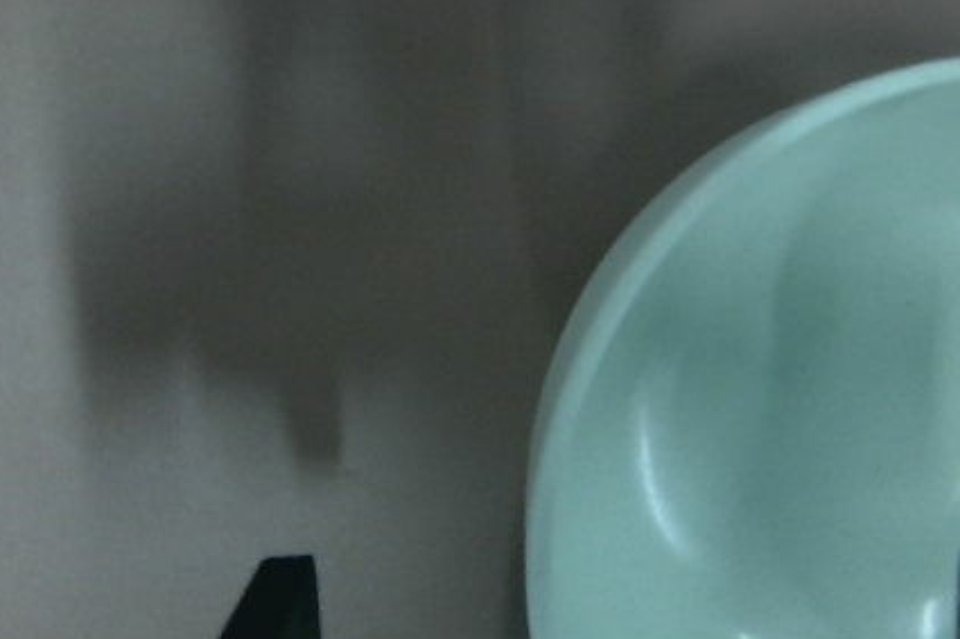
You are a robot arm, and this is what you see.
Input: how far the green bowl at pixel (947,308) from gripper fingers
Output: Close to 3 inches.
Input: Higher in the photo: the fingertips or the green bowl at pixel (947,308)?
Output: The green bowl at pixel (947,308) is higher in the photo.
